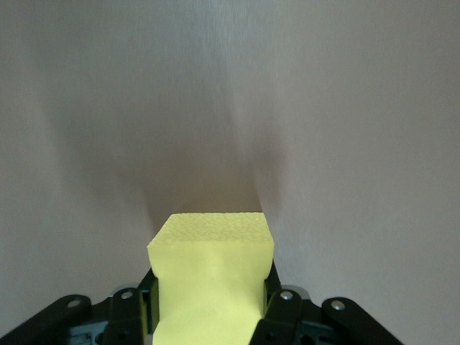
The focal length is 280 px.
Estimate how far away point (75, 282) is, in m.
0.19
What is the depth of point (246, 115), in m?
0.18
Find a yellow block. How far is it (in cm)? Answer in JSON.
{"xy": [211, 259], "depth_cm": 12.6}
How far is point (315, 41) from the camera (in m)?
0.17
